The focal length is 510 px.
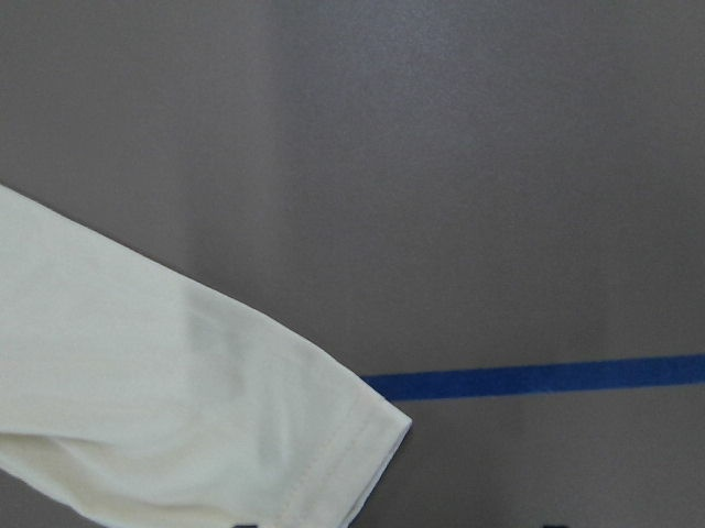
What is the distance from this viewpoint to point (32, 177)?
205 mm

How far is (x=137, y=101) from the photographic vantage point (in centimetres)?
19.9

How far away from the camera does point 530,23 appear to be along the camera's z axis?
7.08 inches

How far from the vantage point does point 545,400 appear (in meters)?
0.18

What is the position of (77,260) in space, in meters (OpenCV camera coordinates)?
(-0.110, -0.001, 0.202)

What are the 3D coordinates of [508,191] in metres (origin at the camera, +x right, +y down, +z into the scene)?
(0.055, -0.025, 0.181)

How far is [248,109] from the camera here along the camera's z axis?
19.3 cm

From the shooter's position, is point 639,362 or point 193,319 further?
point 193,319

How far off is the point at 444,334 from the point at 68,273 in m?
0.15

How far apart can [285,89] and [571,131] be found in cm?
10.4

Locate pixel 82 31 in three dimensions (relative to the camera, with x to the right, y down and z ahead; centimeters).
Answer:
(-10.9, -9.2, 20.3)

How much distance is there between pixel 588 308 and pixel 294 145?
121 millimetres

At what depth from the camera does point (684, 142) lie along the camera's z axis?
173 mm

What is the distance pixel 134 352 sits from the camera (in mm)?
199

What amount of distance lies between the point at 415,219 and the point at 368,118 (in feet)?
0.14

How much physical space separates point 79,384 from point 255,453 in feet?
0.24

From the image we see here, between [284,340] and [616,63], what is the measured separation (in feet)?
0.50

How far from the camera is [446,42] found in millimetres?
184

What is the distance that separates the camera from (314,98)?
190mm
